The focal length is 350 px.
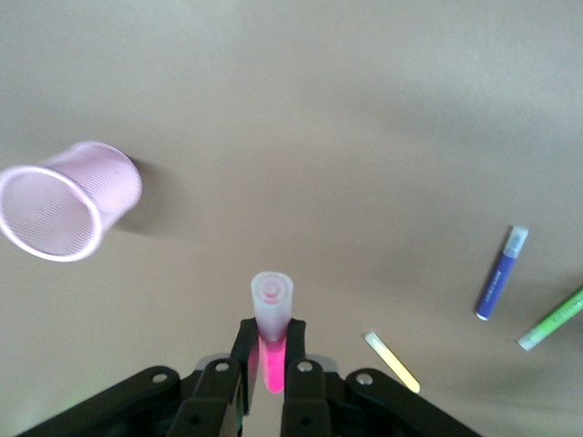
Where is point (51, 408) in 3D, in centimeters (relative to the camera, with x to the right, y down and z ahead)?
(-39.0, 29.9, 56.3)

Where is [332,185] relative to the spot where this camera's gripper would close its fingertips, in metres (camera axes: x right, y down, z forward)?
(0.052, -0.103, 0.225)

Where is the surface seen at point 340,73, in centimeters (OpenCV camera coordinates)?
(4.4, -14.3, 33.8)

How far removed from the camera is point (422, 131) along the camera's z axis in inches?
14.22

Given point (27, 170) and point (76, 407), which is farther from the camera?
point (27, 170)

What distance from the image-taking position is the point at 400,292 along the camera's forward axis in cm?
45.3

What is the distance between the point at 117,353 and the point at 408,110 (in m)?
0.50

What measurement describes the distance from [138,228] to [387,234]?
0.29 meters

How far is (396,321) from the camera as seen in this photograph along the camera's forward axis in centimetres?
47.5

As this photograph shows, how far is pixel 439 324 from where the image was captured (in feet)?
1.56

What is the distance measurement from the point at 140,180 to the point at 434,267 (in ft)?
1.19

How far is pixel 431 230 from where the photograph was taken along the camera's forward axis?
1.353 ft

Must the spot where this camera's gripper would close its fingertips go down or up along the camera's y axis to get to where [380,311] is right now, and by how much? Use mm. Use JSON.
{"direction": "down", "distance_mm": 56}

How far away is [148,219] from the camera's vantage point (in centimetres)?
41.0

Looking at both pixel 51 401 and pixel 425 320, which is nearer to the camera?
pixel 425 320

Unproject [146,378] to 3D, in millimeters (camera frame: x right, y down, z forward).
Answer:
(-46, 49, 110)

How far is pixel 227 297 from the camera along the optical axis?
0.46 metres

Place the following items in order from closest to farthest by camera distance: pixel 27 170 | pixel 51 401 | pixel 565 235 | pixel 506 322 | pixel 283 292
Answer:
pixel 283 292, pixel 27 170, pixel 565 235, pixel 506 322, pixel 51 401

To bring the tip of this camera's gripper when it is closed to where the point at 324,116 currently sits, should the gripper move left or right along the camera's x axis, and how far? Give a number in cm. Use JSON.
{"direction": "right", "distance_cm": 4.1}

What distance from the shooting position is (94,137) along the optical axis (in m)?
0.37

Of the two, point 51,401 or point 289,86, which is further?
point 51,401

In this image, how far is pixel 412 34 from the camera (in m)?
0.32

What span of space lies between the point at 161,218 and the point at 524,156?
0.41 meters

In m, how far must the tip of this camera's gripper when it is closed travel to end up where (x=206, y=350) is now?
0.38

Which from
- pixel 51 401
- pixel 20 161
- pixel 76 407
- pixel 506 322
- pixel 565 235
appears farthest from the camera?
pixel 51 401

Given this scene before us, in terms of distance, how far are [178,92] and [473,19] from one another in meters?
0.28

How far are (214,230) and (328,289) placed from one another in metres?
0.16
